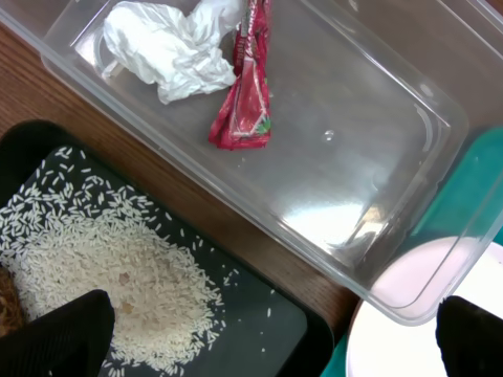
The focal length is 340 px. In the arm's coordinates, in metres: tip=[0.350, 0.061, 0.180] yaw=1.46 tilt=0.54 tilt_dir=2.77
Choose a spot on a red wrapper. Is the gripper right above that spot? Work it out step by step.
Red wrapper: pixel (244, 100)
Spot straight below the gripper: (240, 246)
Offset right in the picture ≈ 0.000 m
Offset up in the picture ≈ 0.110 m
Picture right, in the arm's axes = (cos(yaw), sin(yaw)) = (cos(1.46), sin(1.46)) = (0.111, 0.994)
Picture up, in the arm's axes = (-sin(yaw), cos(yaw)) = (-0.994, 0.111)
Move = offset right × picture right + offset up × picture up = 0.000 × (0.111, 0.994) + 0.110 × (-0.994, 0.111) = (-0.109, 0.012) m
Goal = tip + move = (0.350, 0.061) + (-0.109, 0.012) = (0.241, 0.073) m
Length of the move = √((-0.109)² + 0.012²) = 0.110 m
Lined up (within 0.02 m)? 0.110 ≥ 0.02, so no
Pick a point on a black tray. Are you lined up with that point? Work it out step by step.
Black tray: pixel (286, 313)
Spot straight below the gripper: (240, 246)
Offset right in the picture ≈ 0.038 m
Offset up in the picture ≈ -0.055 m
Picture right, in the arm's axes = (cos(yaw), sin(yaw)) = (cos(1.46), sin(1.46)) = (0.111, 0.994)
Picture up, in the arm's axes = (-sin(yaw), cos(yaw)) = (-0.994, 0.111)
Move = offset right × picture right + offset up × picture up = 0.038 × (0.111, 0.994) + (-0.055) × (-0.994, 0.111) = (0.059, 0.032) m
Goal = tip + move = (0.350, 0.061) + (0.059, 0.032) = (0.409, 0.093) m
Length of the move = √(0.059² + 0.032²) = 0.067 m
Lined up (within 0.02 m)? 0.067 ≥ 0.02, so no
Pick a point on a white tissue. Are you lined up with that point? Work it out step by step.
White tissue: pixel (167, 52)
Spot straight below the gripper: (240, 246)
Offset right in the picture ≈ -0.053 m
Offset up in the picture ≈ 0.130 m
Picture right, in the arm's axes = (cos(yaw), sin(yaw)) = (cos(1.46), sin(1.46)) = (0.111, 0.994)
Picture up, in the arm's axes = (-sin(yaw), cos(yaw)) = (-0.994, 0.111)
Move = offset right × picture right + offset up × picture up = -0.053 × (0.111, 0.994) + 0.130 × (-0.994, 0.111) = (-0.135, -0.038) m
Goal = tip + move = (0.350, 0.061) + (-0.135, -0.038) = (0.215, 0.023) m
Length of the move = √((-0.135)² + (-0.038)²) = 0.140 m
Lined up (within 0.02 m)? 0.140 ≥ 0.02, so no
